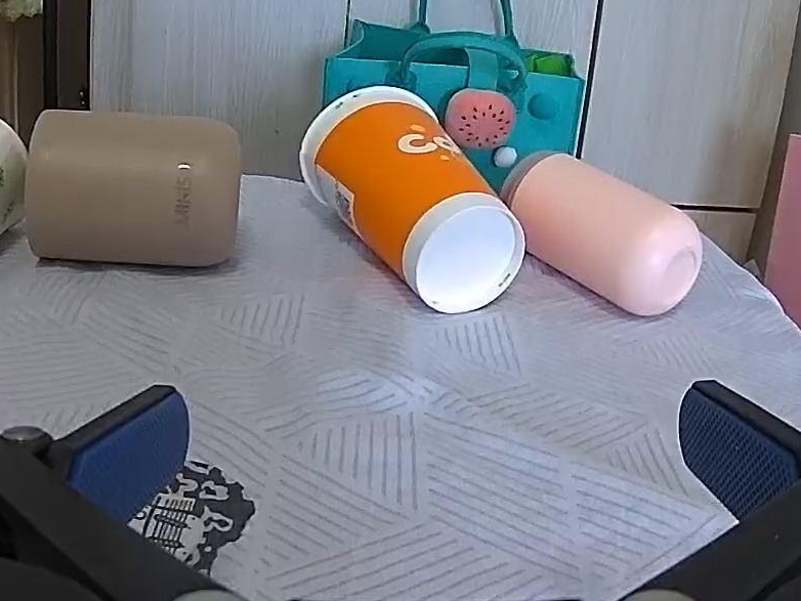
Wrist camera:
Which way should the tan cup at x=133, y=188 slide to reach the farther side edge of the photo, right or left? Answer: Right
Drawing a vertical line through the tan cup at x=133, y=188, how many of the orange cup at x=413, y=197 and the tan cup at x=133, y=188 lie strictly to its left in the picture: none or one? Answer: None
Should a gripper that must stay clear of the pink cup at x=604, y=229 avoid moving left from the orange cup at x=413, y=197, as seen by the camera? Answer: No
